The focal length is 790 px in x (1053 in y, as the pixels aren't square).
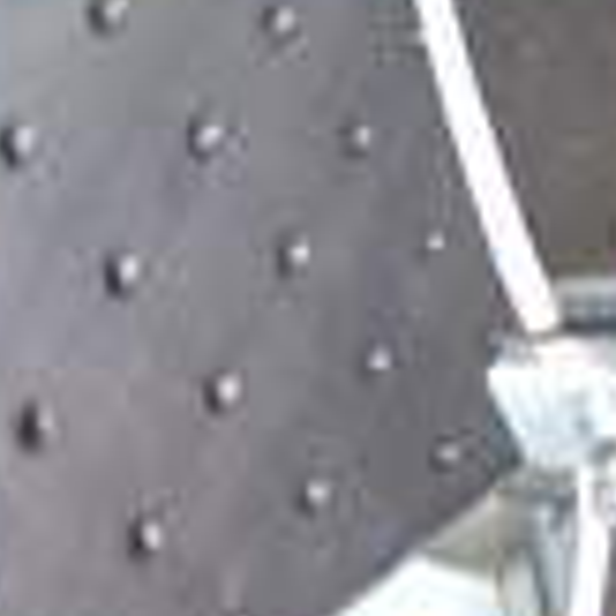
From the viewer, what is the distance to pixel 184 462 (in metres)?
0.137

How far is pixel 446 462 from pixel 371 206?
46 millimetres

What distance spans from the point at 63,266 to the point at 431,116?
0.085 metres

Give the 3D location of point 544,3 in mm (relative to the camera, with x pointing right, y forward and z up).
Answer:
(61, 194, 60)

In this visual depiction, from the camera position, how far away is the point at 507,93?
185 mm

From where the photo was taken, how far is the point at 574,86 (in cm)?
20.0

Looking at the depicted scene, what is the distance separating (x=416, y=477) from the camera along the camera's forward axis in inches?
6.50

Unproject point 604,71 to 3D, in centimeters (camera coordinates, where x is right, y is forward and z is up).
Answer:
(8.3, 20.8, 5.1)

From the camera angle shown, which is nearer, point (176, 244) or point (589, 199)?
point (176, 244)

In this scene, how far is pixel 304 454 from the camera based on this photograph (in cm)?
15.0

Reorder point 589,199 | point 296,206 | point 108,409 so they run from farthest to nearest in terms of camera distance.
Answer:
1. point 589,199
2. point 296,206
3. point 108,409

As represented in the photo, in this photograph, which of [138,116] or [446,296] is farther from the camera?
[446,296]

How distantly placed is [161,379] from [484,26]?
10.1 cm

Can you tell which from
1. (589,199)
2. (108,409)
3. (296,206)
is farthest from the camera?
(589,199)

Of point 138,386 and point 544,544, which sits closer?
point 138,386

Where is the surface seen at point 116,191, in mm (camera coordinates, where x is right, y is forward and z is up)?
(-33, 132, 15)

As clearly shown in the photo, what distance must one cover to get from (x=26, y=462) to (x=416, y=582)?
0.082 meters

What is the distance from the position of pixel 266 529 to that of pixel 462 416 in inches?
2.04

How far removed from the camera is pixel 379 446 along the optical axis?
160 mm

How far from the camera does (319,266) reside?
0.504 ft

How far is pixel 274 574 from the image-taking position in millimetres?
145

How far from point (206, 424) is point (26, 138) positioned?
1.93 inches

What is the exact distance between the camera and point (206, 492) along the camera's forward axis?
139 mm
